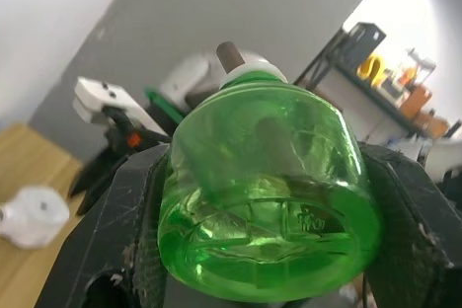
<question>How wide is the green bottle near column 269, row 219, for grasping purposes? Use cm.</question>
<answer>4.1 centimetres</answer>
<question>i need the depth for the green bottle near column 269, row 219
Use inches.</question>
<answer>2.8 inches</answer>
